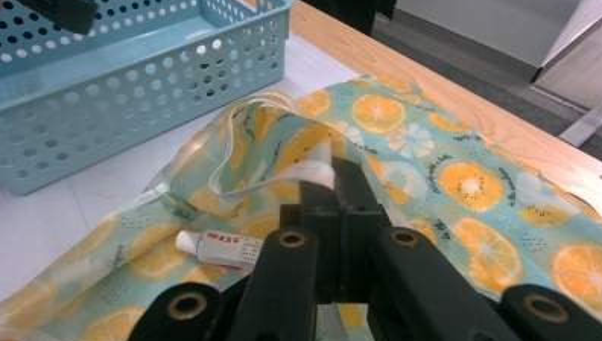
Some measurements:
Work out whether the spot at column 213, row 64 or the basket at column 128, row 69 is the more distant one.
That would be the spot at column 213, row 64.

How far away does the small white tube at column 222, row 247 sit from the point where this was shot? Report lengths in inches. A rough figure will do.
The small white tube at column 222, row 247 sits about 8 inches away.

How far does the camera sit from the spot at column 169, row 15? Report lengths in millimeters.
Close to 430 millimeters.

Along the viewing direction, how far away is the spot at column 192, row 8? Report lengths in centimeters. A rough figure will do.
Looks like 44 centimeters.

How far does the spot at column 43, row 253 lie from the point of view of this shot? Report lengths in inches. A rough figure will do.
9 inches or so.

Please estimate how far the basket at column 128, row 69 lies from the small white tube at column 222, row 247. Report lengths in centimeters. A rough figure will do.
Best guess: 15 centimeters.

